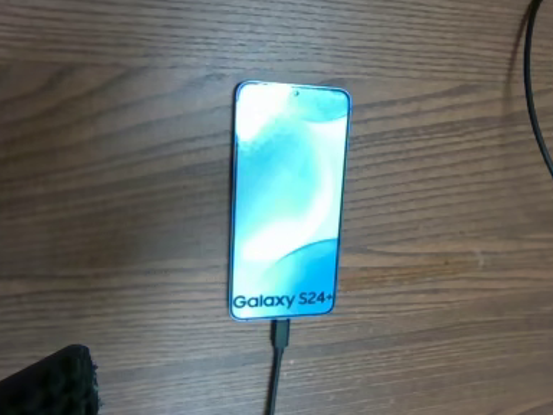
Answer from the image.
How far into the scene is point (141,19), counting from the camera? (in m) Number only. 0.278
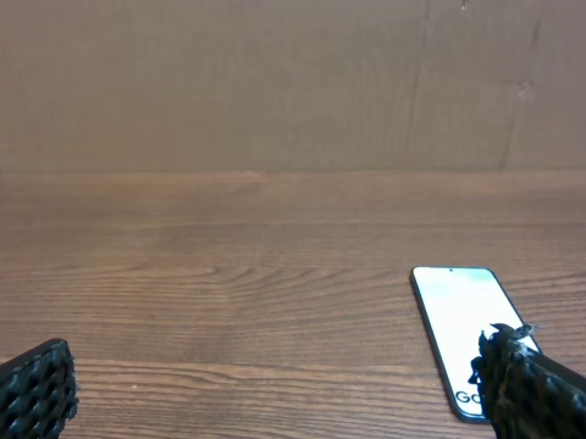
How far into the scene is point (565,351), counting from the camera? (in m) Number only. 0.315
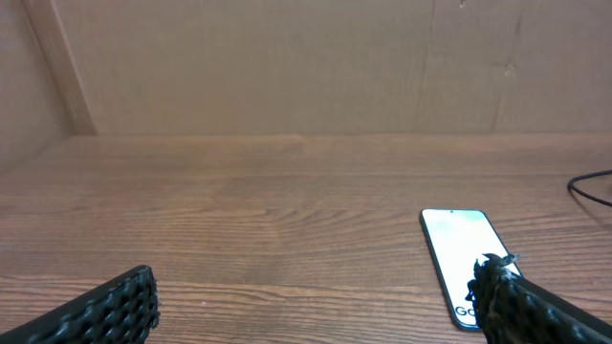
How far into the scene is point (187,198), counting from the camera? (in m) Number only. 0.440
